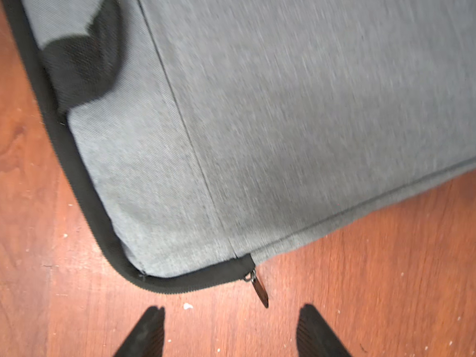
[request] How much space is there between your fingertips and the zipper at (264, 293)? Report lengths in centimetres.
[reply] Around 10.2 centimeters
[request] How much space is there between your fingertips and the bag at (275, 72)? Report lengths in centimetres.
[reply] Around 11.7 centimeters
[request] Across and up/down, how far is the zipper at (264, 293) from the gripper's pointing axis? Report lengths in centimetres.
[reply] Right: 1.6 centimeters; down: 7.0 centimeters
